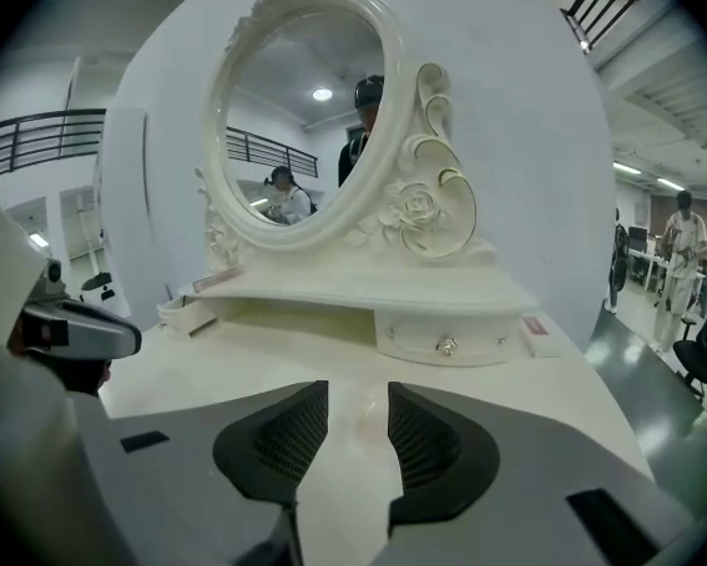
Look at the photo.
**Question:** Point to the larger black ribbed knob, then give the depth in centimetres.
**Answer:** not visible

